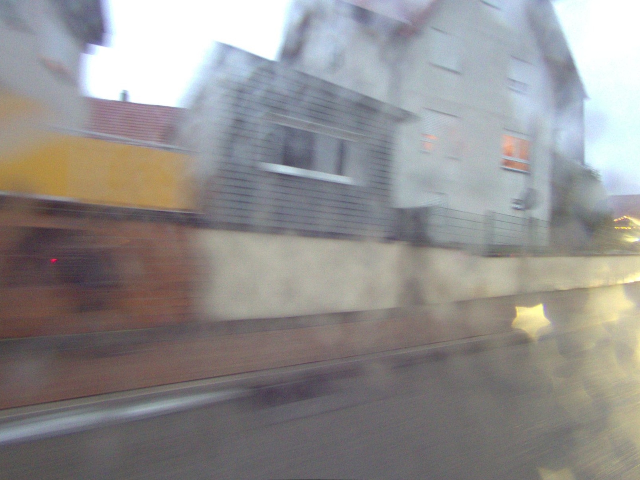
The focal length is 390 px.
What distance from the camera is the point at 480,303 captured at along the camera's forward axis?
9109 mm

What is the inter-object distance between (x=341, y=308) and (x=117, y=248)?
4.35 meters

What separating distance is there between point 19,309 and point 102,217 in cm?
195

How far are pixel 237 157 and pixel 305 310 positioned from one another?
2.92 m

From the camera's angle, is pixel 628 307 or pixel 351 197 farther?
pixel 628 307

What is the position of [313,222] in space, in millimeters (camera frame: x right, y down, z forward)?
(-127, -319, 7435)

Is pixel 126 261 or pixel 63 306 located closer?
pixel 126 261

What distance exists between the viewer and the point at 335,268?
763 centimetres

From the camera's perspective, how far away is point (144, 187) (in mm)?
6055

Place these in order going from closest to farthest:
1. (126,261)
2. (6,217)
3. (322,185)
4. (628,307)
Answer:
(126,261) < (6,217) < (322,185) < (628,307)

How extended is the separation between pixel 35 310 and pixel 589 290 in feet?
45.0

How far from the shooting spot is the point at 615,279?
15.6m

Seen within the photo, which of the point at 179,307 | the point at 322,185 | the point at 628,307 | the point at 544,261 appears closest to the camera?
the point at 179,307

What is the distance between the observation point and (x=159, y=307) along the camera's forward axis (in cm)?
597

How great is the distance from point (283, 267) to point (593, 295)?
9.19 m

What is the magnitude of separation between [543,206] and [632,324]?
9.43 meters

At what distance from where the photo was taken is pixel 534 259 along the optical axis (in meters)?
12.0

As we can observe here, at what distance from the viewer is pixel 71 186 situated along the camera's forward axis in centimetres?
559

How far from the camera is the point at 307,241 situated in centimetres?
733

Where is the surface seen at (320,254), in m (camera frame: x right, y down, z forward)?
(0.00, 0.26, 7.47)

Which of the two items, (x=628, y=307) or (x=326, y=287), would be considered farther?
(x=628, y=307)

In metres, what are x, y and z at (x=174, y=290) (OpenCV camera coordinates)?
(-2.27, 0.75, 6.08)

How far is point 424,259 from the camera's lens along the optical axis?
927cm
